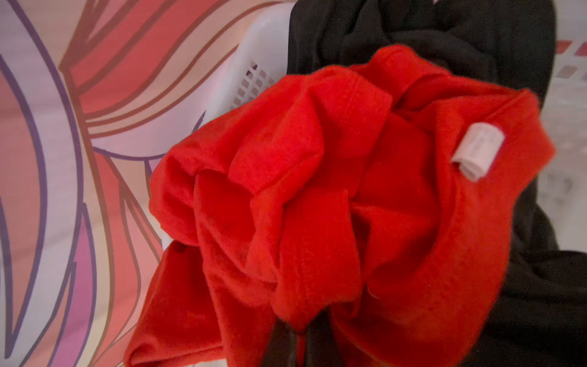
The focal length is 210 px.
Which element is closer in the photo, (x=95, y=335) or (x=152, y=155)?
(x=152, y=155)

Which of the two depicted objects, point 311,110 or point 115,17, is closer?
point 311,110

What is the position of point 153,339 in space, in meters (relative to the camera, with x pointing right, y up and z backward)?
(-0.081, -0.085, -0.117)

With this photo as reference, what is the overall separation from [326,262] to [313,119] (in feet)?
0.175

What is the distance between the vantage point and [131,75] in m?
0.171

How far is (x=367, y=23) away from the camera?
0.427 feet

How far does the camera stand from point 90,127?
0.166 m

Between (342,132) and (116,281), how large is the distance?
29.5 centimetres

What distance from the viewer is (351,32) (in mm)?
138

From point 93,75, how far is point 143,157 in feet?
0.234

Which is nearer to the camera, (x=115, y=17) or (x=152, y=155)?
(x=115, y=17)

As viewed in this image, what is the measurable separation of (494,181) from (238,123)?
11.9 centimetres

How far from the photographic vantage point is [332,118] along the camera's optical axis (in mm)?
90

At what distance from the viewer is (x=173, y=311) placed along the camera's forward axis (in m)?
0.127

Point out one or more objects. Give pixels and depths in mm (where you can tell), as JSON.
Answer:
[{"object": "small white sewn-in label", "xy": [478, 150], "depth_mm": 70}, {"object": "crumpled black t-shirt", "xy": [445, 31], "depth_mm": 121}, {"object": "crumpled bright red t-shirt", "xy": [317, 190]}]

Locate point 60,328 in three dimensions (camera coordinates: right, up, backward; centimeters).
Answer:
(-23.9, -14.0, -20.9)

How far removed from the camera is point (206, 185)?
0.120m

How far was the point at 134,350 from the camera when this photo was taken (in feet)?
0.390
